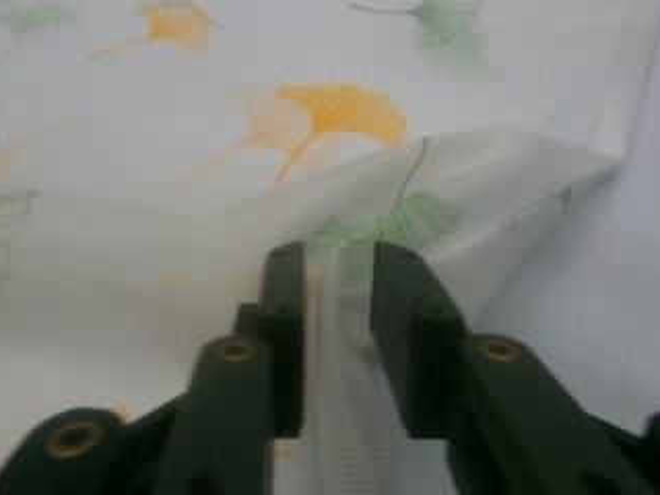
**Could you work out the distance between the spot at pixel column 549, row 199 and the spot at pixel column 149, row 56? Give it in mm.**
Approximately 185mm

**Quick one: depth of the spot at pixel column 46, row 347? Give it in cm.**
Approximately 11.4cm

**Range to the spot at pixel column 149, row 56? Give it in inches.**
Approximately 8.2in

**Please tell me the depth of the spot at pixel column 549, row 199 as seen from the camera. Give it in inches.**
Approximately 6.1in

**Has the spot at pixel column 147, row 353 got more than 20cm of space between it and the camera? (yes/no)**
No

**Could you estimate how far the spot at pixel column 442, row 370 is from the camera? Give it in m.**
Approximately 0.074m

